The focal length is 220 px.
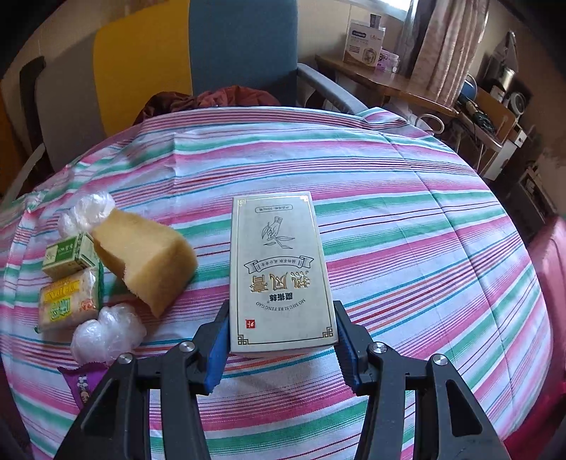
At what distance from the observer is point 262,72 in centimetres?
58.0

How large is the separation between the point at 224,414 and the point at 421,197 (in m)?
0.318

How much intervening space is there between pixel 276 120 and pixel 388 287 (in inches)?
11.42

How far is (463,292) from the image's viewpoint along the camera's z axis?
0.568 feet

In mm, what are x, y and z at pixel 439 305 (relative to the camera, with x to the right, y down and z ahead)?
(155, 58, 166)

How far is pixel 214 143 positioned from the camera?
0.260m

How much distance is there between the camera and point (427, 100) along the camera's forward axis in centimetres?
54.1

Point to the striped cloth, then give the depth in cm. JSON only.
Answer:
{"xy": [424, 230], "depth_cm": 21.4}

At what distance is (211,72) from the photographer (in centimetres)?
53.4

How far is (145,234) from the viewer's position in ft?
0.437

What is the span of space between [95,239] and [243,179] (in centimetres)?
16.2

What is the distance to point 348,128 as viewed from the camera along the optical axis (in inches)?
12.60

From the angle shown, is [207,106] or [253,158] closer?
[253,158]

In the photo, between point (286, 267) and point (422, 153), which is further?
point (422, 153)

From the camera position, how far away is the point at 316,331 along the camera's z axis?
0.100 m

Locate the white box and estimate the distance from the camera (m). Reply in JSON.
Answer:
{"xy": [279, 272], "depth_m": 0.116}

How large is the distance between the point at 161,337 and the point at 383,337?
6.91 inches

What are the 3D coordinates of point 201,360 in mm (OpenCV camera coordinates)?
(-32, 45, 74)

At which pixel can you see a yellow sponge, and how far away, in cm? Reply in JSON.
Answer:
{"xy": [145, 258], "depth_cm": 12.2}

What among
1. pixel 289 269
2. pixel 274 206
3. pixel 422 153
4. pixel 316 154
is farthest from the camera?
pixel 422 153
